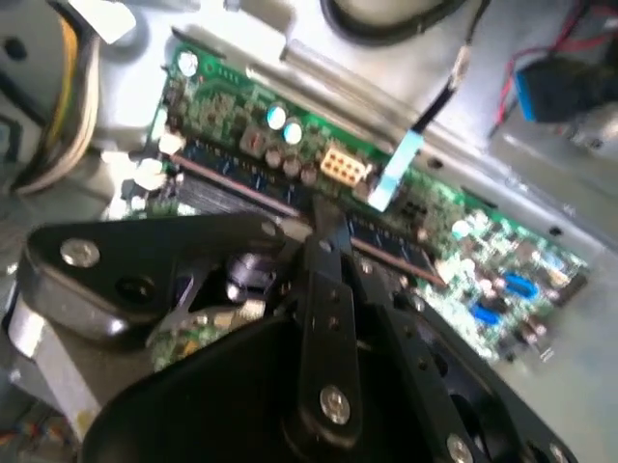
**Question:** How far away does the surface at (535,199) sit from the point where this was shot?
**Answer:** Around 0.205 m.

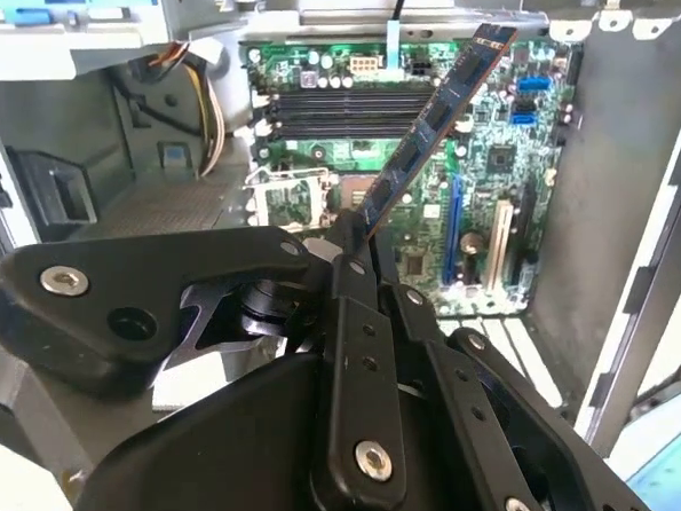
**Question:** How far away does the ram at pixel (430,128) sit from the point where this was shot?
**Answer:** Around 0.144 m.

